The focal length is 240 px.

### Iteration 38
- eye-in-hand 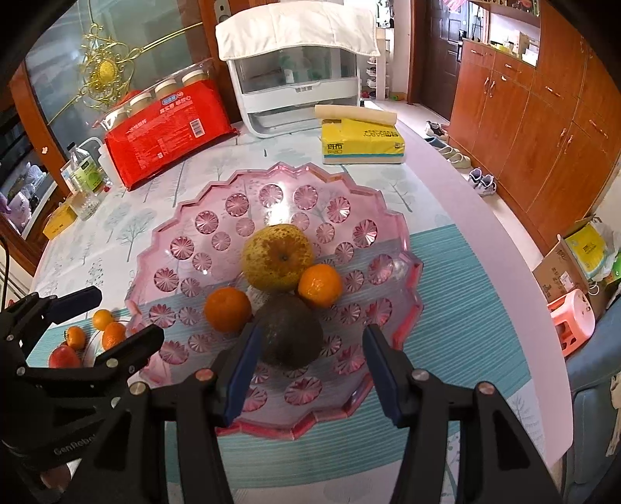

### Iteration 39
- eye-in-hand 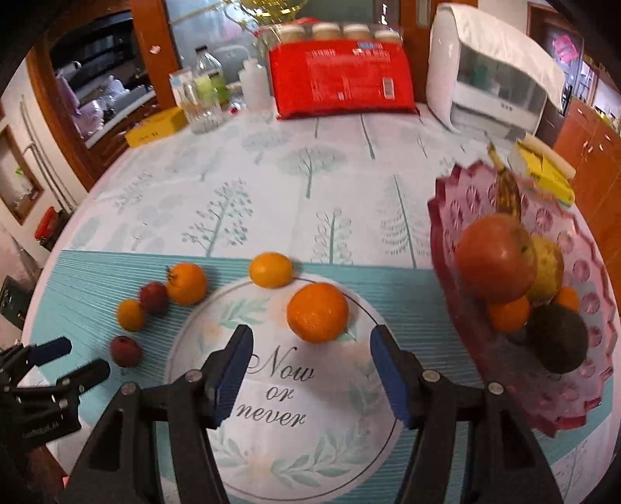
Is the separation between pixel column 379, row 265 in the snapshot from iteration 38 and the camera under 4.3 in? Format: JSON {"answer": false}
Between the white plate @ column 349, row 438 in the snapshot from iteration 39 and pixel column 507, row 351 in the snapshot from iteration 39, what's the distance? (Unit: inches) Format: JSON {"answer_in": 5.8}
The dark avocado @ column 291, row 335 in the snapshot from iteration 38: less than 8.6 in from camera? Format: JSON {"answer": true}
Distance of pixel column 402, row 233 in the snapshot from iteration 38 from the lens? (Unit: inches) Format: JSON {"answer_in": 7.7}
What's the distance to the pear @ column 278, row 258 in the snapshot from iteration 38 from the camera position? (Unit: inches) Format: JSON {"answer_in": 8.1}
